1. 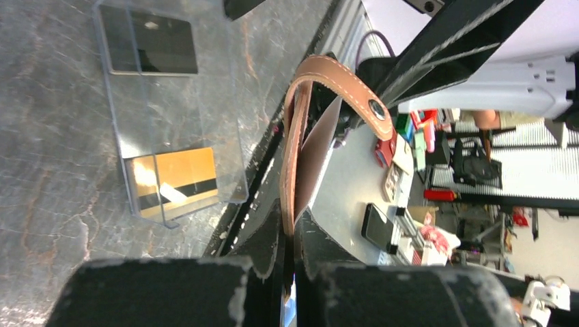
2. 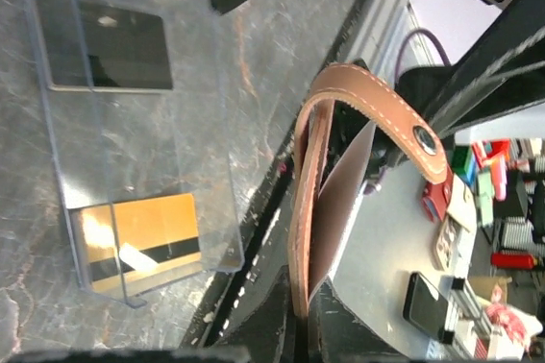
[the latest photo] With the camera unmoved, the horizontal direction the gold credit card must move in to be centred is right.
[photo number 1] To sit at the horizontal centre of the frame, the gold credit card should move right.
